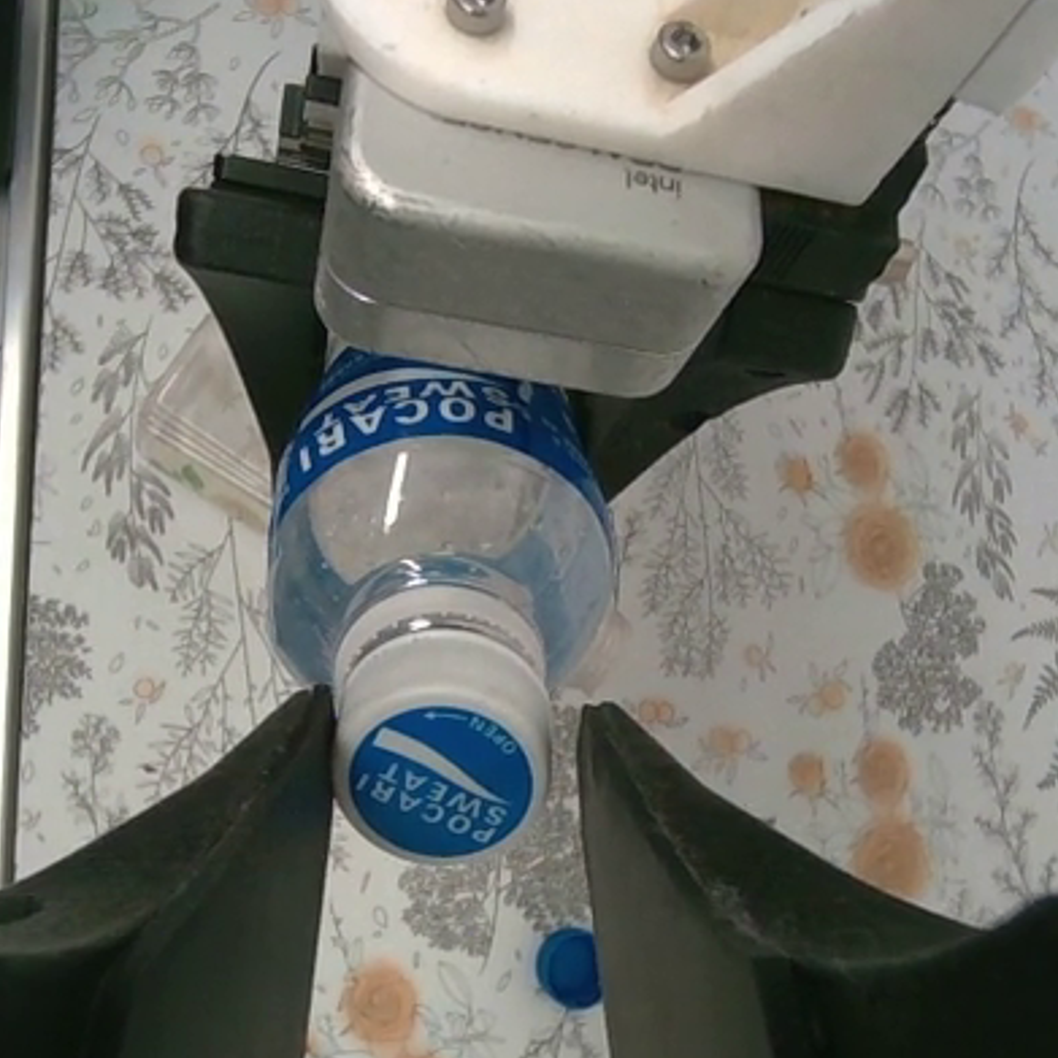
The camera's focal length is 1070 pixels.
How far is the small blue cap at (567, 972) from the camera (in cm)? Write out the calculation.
Physical size: about 3.4 cm
Opposite edges: (560, 928), (574, 1011)
Size in pixels = sqrt((574 - 560)^2 + (1011 - 928)^2) = 84 px
Distance from the camera = focal length * physical size / size in pixels = 1070 * 3.4 / 84 = 43.3 cm
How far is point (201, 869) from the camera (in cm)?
8.5
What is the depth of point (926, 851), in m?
0.488
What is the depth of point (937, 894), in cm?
48.5
